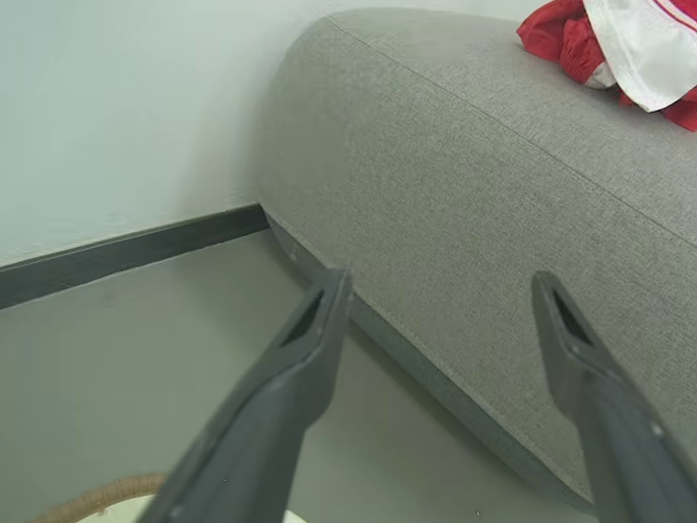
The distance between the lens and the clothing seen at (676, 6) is 30.1 cm.
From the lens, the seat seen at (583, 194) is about 29.5 cm away.
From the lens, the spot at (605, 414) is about 7.0 cm away.
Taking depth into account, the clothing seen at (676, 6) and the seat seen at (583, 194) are 17.1 cm apart.
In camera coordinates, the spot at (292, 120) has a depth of 46.3 cm.
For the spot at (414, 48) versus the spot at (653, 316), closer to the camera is the spot at (653, 316).
